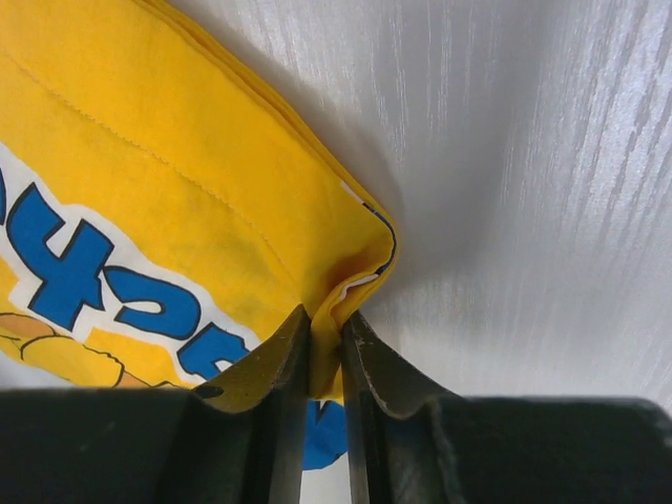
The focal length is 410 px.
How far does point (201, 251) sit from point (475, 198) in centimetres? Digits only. 9.0
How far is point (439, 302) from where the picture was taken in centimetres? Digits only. 12.2
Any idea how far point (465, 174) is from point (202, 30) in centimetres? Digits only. 7.0
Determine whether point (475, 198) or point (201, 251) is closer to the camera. point (475, 198)
